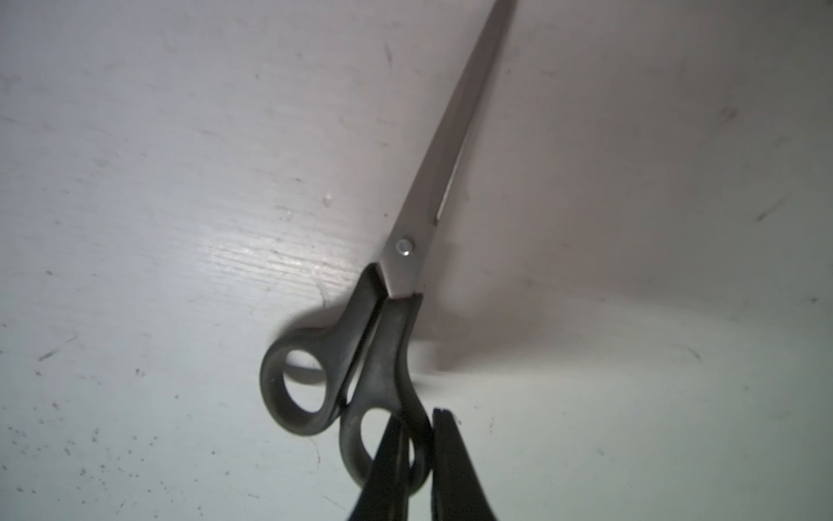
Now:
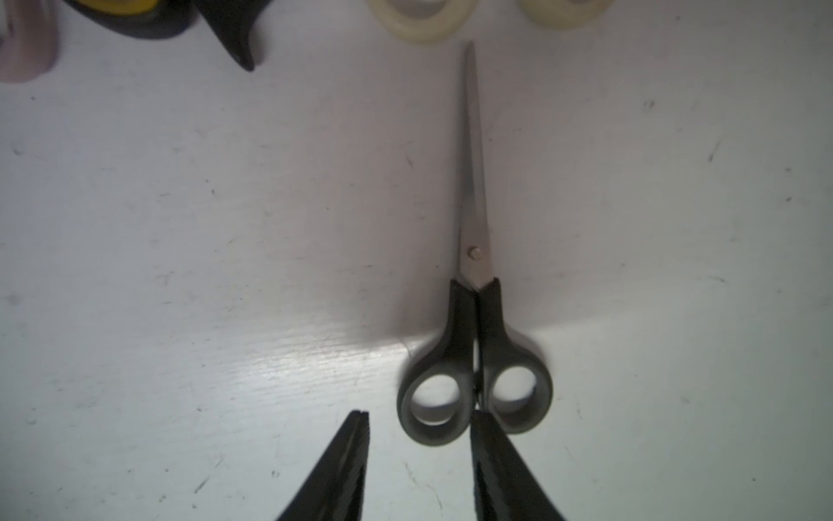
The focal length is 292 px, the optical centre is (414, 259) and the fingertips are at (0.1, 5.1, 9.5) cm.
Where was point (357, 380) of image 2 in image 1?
[254, 310]
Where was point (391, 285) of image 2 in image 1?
[321, 216]
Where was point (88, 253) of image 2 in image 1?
out of view
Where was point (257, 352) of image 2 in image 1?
[132, 232]
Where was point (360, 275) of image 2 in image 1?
[285, 188]
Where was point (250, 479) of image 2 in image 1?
[109, 367]
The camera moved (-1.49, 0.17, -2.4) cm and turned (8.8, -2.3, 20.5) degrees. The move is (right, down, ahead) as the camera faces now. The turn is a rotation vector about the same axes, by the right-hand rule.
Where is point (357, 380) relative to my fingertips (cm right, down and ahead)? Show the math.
In image 1: (254, 310)
Lens distortion: small
Without the rotation = (254, 310) rotated by (-8.8, 2.3, -20.5) degrees = (297, 409)
Parallax in x = 297 - 357 = -60 px
Pixels from centre = 297 - 414 = -117 px
Depth = (focal length * move right - pixels from centre * move ahead) / parallax = (292 * (-1.49) - (-117) * (-2.4)) / (-60) = (-435.08 - 280.8) / (-60) = -715.88 / (-60) = 11.9 cm
Right of the camera ≈ -2.3 cm
Down from the camera ≈ 4.6 cm
From the fingertips = (right, down, depth) - fingertips = (-2.3, 4.6, 11.9) - (0.1, 5.1, 9.5) = (-2.4, -0.5, 2.4) cm
Between the fingers? no
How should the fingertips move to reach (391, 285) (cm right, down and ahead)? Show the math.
In image 1: (321, 216)
Lens distortion: small
Without the rotation = (321, 216) rotated by (-8.8, 2.3, -20.5) degrees = (333, 293)
Parallax in x = 333 - 391 = -58 px
Pixels from centre = 333 - 414 = -81 px
Depth = (focal length * move right - pixels from centre * move ahead) / parallax = (292 * (-1.49) - (-81) * (-2.4)) / (-58) = (-435.08 - 194.4) / (-58) = -629.48 / (-58) = 10.9 cm
Right of the camera = (x - centre x) * depth / focal length = (391 - 414) * 10.9 / 292 = -0.9 cm
Down from the camera = (y - centre y) * depth / focal length = (285 - 259) * 10.9 / 292 = 1.0 cm
From the fingertips = (right, down, depth) - fingertips = (-0.9, 1.0, 10.9) - (0.1, 5.1, 9.5) = (-1.0, -4.1, 1.4) cm
Between the fingers? no
